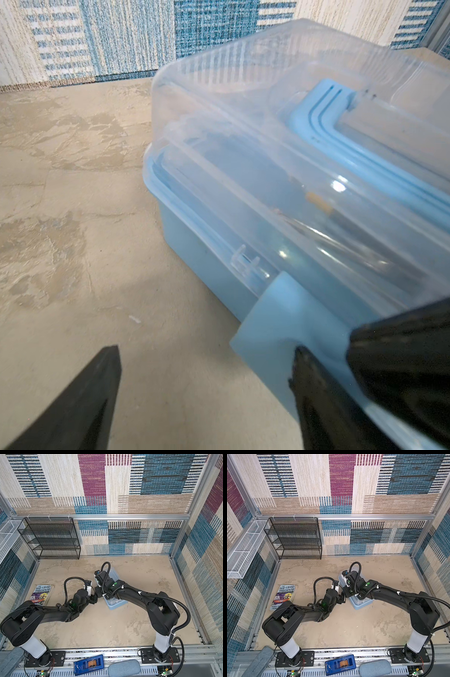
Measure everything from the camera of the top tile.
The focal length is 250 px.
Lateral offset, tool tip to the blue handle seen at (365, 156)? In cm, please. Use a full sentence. In the left-right direction, the blue handle seen at (365, 156) is displaced from the claw by 6.2 centimetres right.
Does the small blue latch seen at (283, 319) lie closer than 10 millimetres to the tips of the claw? No
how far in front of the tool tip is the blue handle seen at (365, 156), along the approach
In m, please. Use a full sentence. For the fingertips to be even with the blue handle seen at (365, 156), the arm must advance 0.033 metres.
